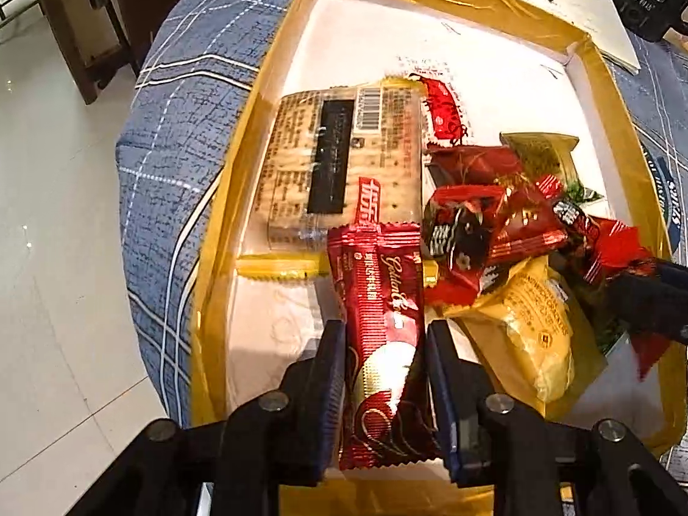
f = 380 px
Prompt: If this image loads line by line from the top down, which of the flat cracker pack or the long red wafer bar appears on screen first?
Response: The flat cracker pack.

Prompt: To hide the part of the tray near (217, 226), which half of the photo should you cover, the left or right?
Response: Left.

